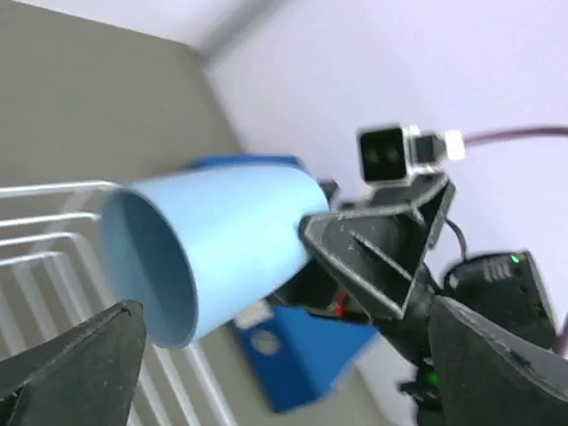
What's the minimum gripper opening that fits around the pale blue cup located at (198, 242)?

My estimate is 6.8 cm.

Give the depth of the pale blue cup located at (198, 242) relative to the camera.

Looks like 21.6 cm.

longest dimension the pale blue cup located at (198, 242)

close to 11.7 cm

